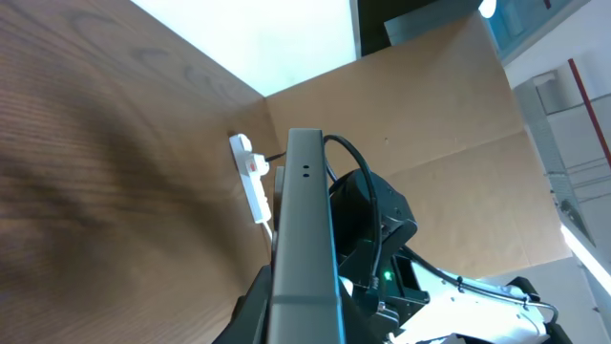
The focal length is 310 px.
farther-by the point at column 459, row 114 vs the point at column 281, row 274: 89.9 cm
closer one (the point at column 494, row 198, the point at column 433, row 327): The point at column 433, row 327
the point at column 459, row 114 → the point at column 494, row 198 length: 28.3 cm
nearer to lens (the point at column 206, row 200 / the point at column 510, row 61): The point at column 206, row 200
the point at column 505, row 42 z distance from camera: 294.1 cm
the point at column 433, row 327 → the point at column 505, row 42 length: 346.3 cm
